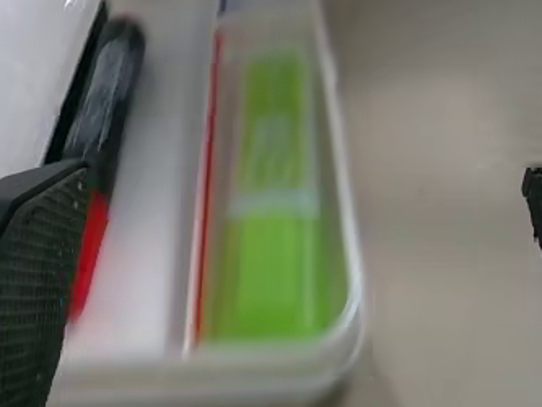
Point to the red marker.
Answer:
[100,160]

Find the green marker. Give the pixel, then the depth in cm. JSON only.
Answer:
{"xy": [269, 189], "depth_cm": 15.7}

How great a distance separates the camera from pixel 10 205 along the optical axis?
7.5 cm

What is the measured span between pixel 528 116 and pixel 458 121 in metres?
0.021

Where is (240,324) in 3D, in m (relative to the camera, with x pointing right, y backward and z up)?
(-0.006, -0.133, -0.024)

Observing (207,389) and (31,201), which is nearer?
(31,201)

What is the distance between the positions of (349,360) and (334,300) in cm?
1.3

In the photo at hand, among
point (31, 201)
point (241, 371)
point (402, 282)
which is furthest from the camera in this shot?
point (402, 282)

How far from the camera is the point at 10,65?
189mm

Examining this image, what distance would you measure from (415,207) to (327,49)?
0.075 meters

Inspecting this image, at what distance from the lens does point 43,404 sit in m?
0.083

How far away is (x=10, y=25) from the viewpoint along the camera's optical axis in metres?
0.196

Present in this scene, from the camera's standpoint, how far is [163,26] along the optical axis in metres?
0.240

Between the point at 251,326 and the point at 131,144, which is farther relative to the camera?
the point at 131,144

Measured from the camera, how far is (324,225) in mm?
155

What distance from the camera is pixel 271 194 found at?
156mm

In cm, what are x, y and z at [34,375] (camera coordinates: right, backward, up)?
(-2.9, -8.0, -2.1)

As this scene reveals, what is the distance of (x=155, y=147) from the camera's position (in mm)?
196

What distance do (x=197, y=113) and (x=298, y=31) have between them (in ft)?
0.140
